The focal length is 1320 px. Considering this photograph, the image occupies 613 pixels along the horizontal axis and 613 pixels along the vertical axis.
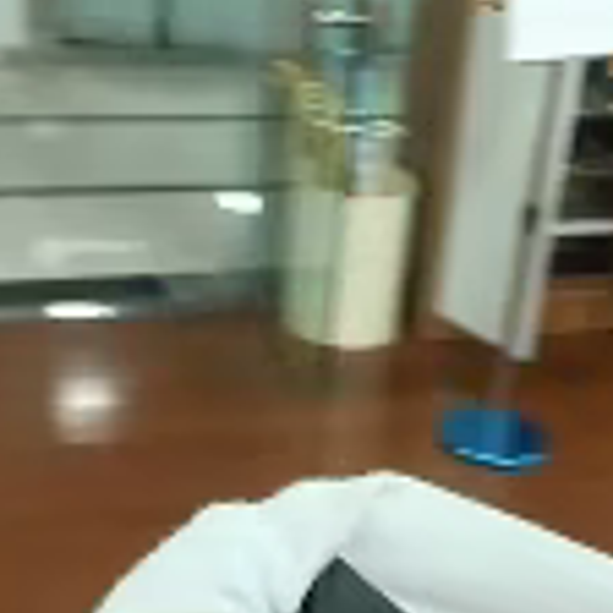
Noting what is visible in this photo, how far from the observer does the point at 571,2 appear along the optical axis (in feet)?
3.746

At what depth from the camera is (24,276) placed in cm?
164.5

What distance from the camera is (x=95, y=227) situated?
1.649 m

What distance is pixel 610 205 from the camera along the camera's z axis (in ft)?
5.633

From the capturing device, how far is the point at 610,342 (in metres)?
1.712

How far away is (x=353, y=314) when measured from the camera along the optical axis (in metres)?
1.631

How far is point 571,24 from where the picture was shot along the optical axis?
1150mm

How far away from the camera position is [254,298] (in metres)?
1.737

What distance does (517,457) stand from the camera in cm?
142.9
